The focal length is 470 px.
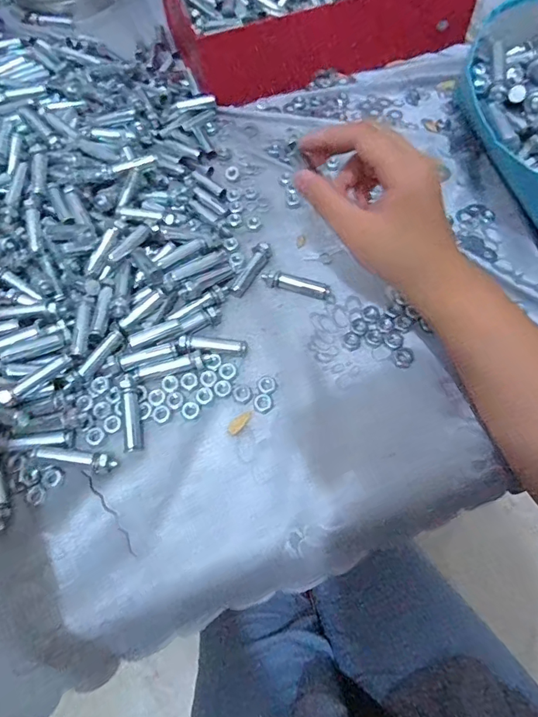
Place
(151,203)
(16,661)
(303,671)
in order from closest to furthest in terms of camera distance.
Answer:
(16,661) < (151,203) < (303,671)

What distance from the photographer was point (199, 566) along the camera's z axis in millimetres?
303

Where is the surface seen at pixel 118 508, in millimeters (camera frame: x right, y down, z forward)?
(-100, 99, 309)

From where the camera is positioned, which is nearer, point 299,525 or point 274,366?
point 299,525

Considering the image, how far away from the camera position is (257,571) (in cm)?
30.7

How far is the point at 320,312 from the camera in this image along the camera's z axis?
0.37 m

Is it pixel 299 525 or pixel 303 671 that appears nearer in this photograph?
pixel 299 525

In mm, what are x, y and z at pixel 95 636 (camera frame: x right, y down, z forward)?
(-106, 168, 286)

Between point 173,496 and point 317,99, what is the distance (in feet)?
1.35

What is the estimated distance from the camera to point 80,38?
0.53 metres

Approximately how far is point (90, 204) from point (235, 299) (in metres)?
0.15

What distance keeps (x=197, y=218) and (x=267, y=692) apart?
437 mm

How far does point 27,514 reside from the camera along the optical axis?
30.6 cm

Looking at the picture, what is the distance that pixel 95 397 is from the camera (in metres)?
0.34

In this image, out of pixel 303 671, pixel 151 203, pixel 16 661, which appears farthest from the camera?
pixel 303 671

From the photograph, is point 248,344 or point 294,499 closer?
point 294,499

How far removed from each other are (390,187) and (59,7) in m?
0.55

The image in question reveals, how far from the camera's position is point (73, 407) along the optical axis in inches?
13.06

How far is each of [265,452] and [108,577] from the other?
4.99 inches

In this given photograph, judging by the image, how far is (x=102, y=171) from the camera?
0.39 metres

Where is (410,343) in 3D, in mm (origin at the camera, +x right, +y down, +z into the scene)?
(106, -12, 356)

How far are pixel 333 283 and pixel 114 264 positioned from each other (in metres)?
0.18

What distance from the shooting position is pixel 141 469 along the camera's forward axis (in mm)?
321
